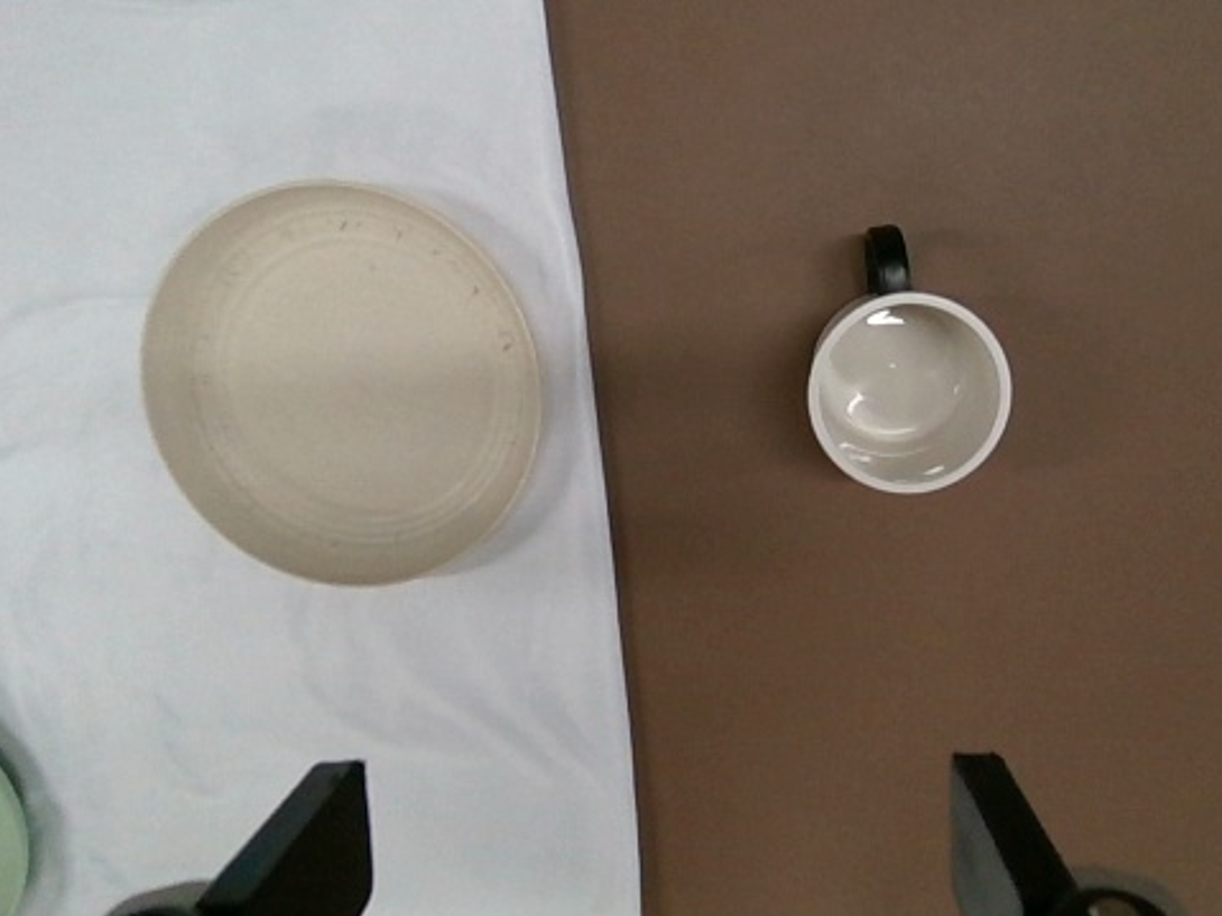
### Which way must the plate at (343, 386) move to reach the white mug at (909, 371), left or right?
right

### Is the plate at (343, 386) thinner than 5.3 in in width? (Y/N)
N

